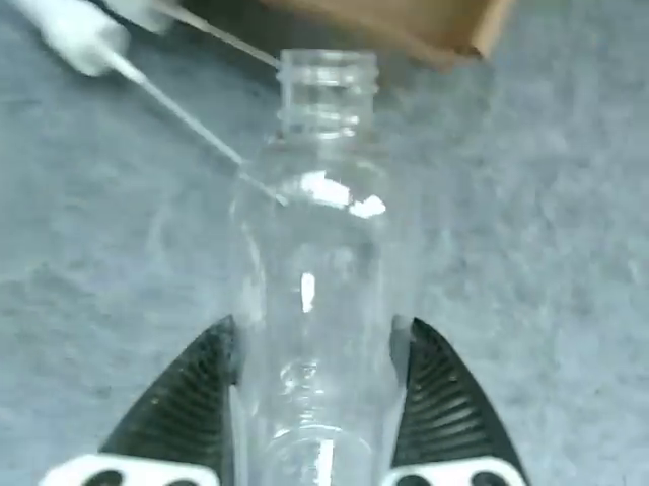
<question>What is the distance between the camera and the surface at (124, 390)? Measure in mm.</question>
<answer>223</answer>
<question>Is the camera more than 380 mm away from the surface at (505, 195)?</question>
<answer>No</answer>
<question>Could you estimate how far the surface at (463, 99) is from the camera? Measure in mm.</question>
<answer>193</answer>
